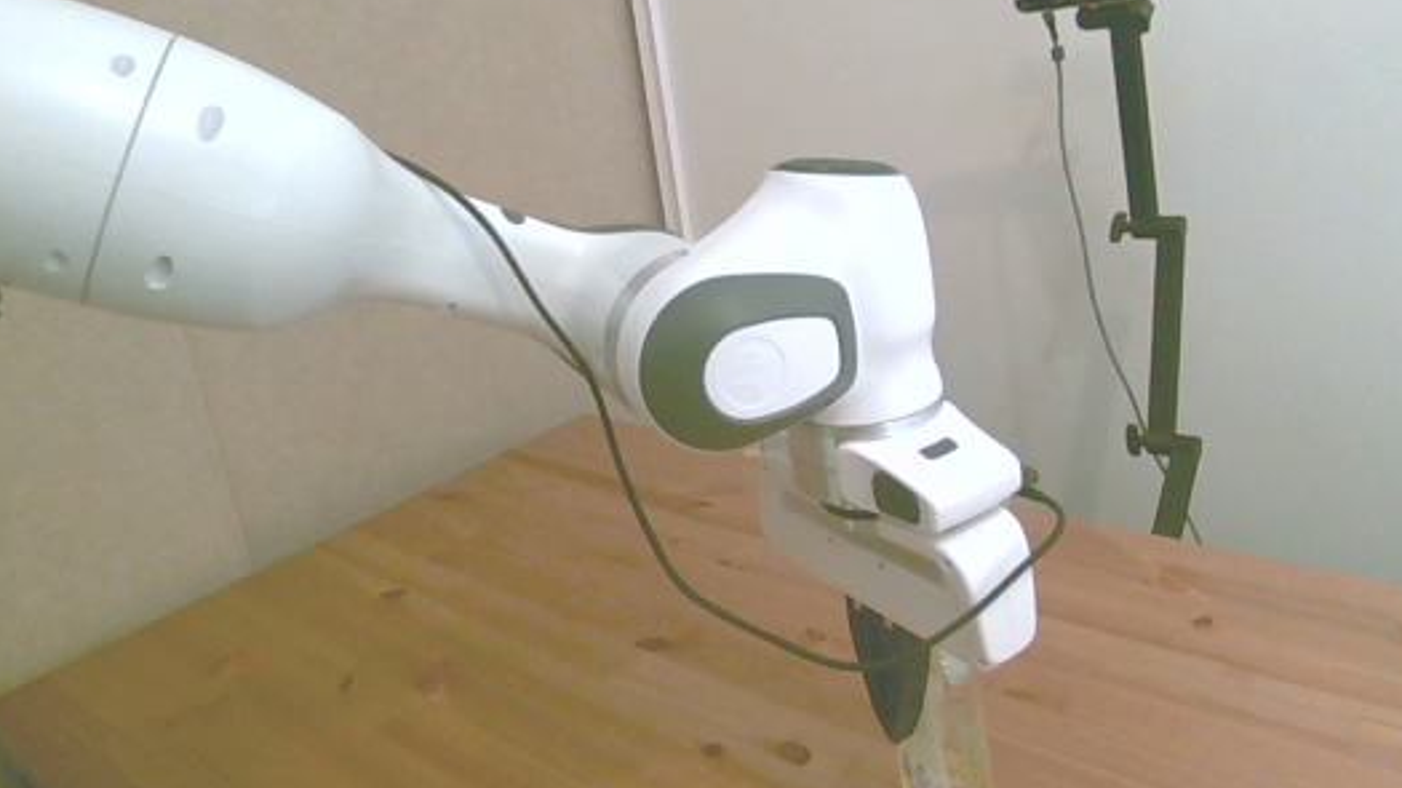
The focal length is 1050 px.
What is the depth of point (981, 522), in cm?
52.1
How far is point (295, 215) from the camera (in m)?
0.388
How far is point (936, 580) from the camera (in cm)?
53.7
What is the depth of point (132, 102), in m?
0.360
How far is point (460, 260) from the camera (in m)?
0.531
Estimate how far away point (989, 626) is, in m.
0.510
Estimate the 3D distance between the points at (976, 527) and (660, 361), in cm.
17.9
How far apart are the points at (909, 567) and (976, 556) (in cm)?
5.5
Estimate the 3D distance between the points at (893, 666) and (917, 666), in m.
0.015
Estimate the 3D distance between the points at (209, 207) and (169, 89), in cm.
4.3
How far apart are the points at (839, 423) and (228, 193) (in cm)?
30.5
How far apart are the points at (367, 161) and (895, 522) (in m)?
0.306
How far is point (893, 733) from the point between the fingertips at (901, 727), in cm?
1.2
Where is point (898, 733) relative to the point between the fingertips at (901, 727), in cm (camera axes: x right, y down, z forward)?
-0.4, -0.3, -1.5
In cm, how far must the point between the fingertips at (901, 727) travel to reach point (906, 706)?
2.8
